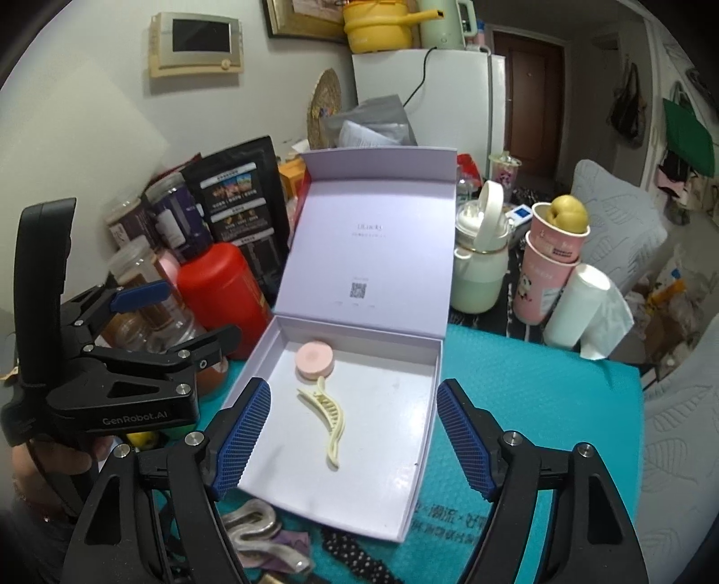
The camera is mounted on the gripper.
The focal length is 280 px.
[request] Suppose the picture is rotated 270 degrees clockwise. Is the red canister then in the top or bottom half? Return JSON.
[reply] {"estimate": "bottom"}
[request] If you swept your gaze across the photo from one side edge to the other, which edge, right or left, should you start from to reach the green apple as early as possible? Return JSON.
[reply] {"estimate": "right"}
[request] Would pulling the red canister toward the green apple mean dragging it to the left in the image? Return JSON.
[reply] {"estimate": "no"}
